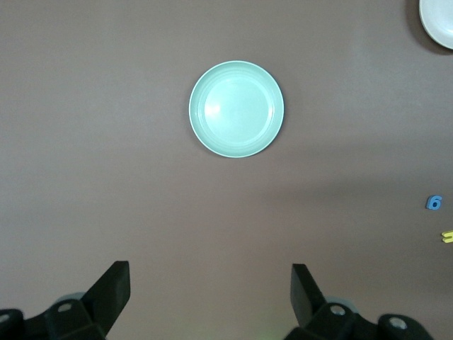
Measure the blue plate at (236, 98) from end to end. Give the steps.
Actual size ≈ 20.0 cm
Edge pixels: (236, 61), (236, 157)
Size in pixels = 157 − 61 = 96 px
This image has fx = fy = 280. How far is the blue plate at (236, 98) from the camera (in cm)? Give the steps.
Distance from the camera = focal length × actual size ÷ size in pixels = 280 × 20.0 ÷ 96 = 58.3 cm
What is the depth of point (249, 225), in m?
0.644
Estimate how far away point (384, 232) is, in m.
0.638
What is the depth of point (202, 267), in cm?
66.5
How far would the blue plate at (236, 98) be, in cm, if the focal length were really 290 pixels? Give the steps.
Distance from the camera = focal length × actual size ÷ size in pixels = 290 × 20.0 ÷ 96 = 60.4 cm
